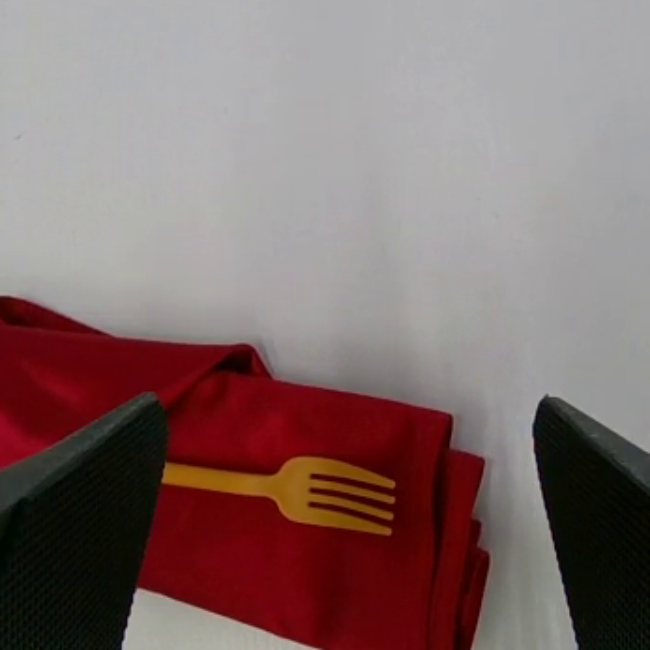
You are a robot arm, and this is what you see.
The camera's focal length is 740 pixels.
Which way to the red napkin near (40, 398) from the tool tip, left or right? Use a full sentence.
The lateral correction needed for the red napkin near (40, 398) is to the left.
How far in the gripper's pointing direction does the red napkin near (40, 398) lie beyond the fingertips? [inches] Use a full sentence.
Projected onto the approach axis, the distance from the fingertips to the red napkin near (40, 398) comes to 3 inches.
